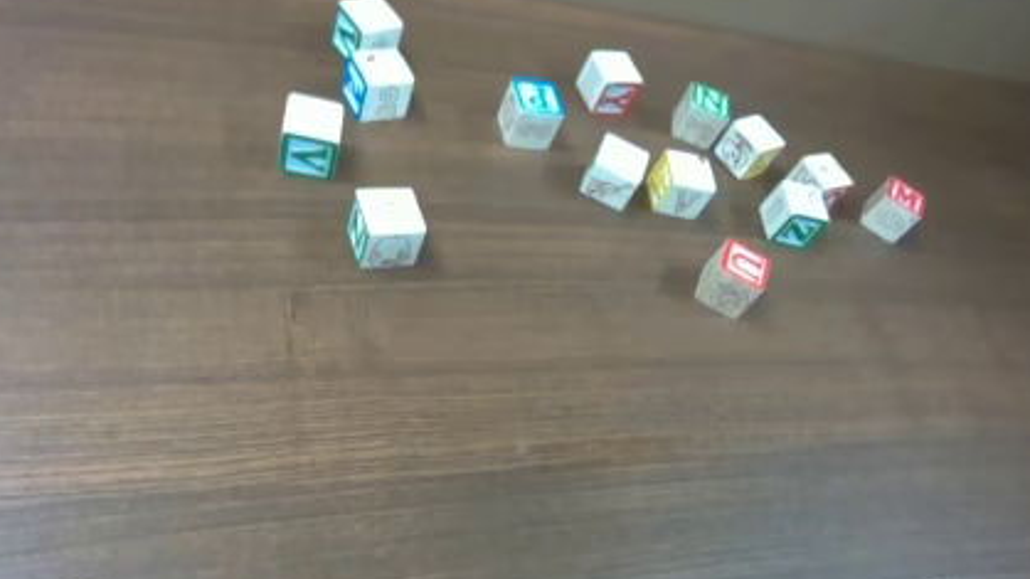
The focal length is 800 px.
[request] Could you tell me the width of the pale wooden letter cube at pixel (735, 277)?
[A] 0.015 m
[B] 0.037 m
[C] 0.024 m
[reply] [B]
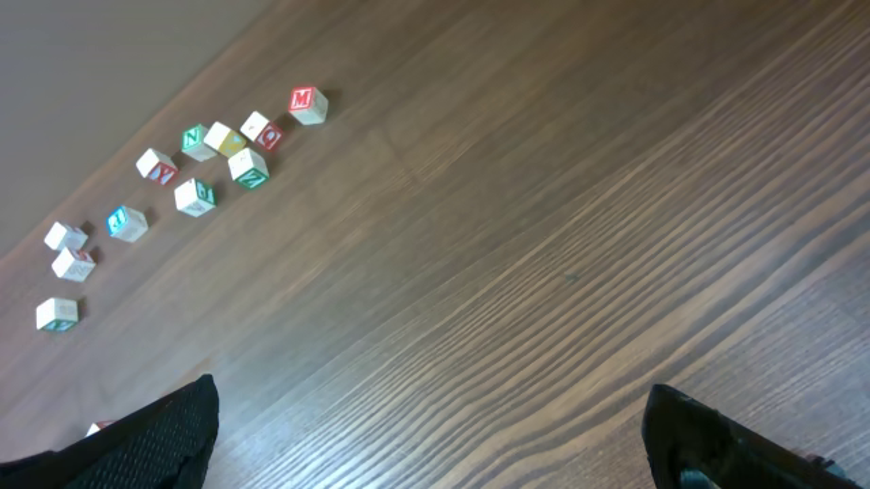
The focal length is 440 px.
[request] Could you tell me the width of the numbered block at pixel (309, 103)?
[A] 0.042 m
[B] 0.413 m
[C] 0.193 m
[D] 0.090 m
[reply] [A]
